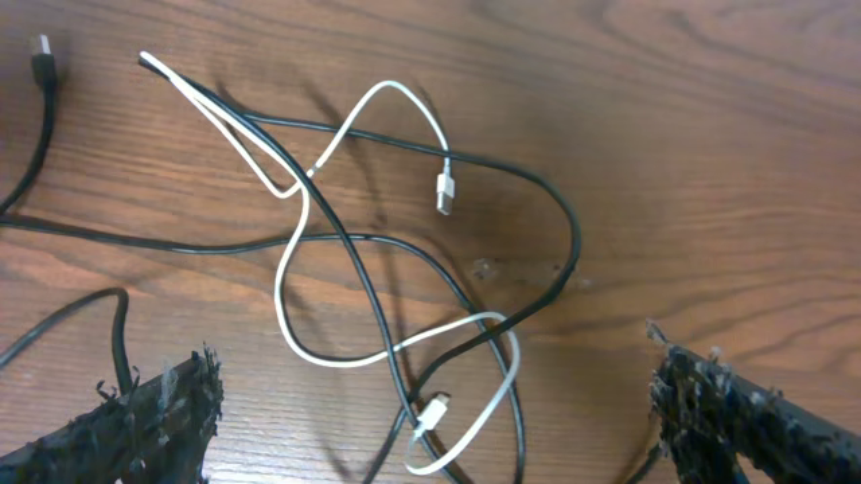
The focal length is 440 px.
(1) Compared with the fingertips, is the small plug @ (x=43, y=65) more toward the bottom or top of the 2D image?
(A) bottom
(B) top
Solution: B
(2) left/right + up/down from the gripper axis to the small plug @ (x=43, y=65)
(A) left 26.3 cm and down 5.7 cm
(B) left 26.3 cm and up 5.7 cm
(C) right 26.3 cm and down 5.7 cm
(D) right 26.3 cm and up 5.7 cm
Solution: B
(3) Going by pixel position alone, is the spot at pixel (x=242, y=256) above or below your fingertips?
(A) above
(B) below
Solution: A
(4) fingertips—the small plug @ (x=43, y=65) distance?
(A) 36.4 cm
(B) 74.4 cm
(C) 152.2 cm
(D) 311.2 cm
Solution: A
